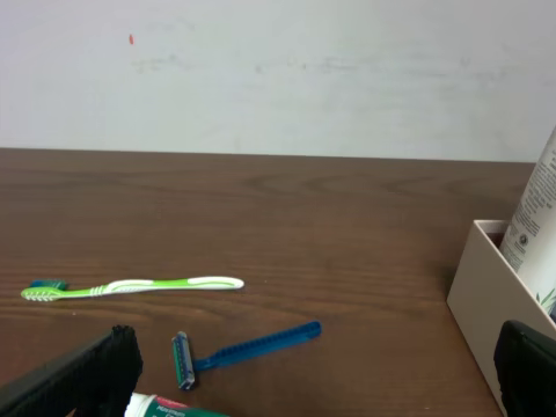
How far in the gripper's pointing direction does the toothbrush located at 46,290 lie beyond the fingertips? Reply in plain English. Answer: Approximately 7.6 in.
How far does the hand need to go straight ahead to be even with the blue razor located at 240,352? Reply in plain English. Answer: Estimated 5.5 in.
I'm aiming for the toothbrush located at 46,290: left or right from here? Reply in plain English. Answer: My answer: left.
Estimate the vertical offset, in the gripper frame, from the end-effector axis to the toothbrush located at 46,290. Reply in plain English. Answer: It's 5.4 in down.
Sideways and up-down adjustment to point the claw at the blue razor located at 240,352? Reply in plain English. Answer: Move 2.1 in left and 6.1 in down.
